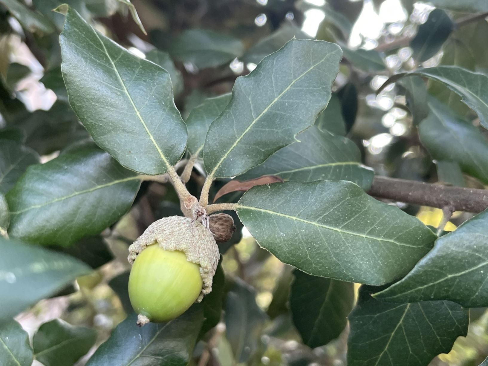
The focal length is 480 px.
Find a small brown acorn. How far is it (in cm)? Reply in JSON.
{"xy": [221, 227], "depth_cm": 10.7}
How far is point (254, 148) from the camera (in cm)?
10.0
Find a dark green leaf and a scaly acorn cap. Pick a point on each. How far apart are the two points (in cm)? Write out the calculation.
Dark green leaf: pixel (335, 230), depth ≈ 9.4 cm
Scaly acorn cap: pixel (184, 243), depth ≈ 9.4 cm
Gap across the image ≈ 3.0 cm
Depth gap = 9.4 − 9.4 = 0.0 cm
Total distance = √(gap across the image² + depth gap²) = √(3.0² + 0.0²) = 3.0 cm
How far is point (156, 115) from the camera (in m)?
0.10
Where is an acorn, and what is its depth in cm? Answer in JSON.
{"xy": [171, 268], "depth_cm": 9.2}
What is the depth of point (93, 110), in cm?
9.7
